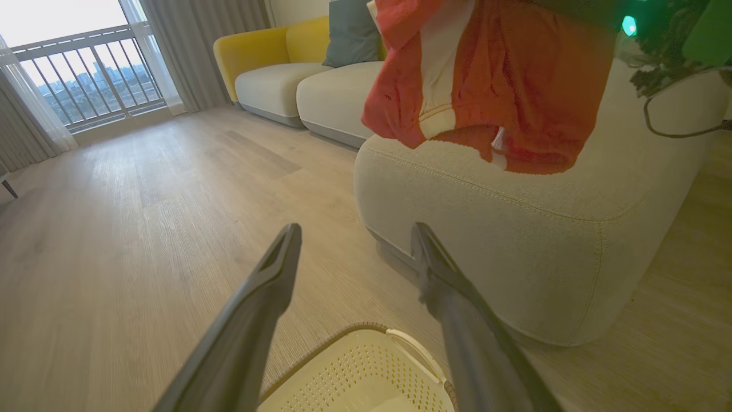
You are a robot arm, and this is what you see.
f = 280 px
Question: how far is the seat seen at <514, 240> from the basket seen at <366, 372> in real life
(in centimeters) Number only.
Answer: 35.2

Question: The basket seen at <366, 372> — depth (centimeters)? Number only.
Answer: 51.2

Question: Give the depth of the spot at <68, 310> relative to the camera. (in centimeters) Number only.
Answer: 81.6

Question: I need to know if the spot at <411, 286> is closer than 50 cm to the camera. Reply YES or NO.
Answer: NO.

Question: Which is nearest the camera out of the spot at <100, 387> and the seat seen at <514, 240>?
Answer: seat seen at <514, 240>

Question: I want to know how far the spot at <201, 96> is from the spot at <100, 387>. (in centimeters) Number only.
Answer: 331.4

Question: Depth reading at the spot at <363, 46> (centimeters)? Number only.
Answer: 174.5

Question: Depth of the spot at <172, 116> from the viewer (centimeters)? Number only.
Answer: 316.4

